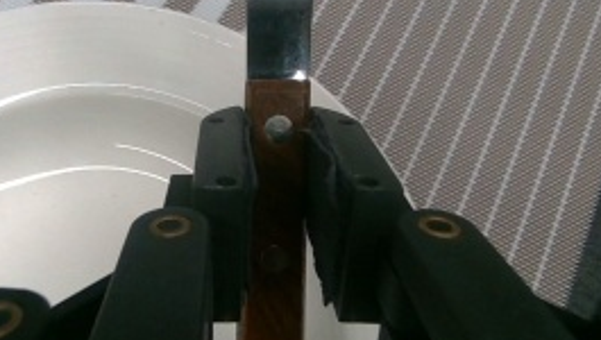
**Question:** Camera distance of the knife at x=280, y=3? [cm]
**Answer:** Somewhere near 9.5 cm.

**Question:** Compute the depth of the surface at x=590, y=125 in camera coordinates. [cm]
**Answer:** The depth is 23.0 cm.

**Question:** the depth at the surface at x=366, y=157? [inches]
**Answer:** I'd estimate 3.5 in.

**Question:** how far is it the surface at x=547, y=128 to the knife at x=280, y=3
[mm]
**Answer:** approx 169 mm

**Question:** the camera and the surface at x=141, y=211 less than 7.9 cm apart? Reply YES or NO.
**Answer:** NO.

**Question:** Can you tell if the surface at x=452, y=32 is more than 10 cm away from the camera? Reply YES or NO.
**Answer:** YES.

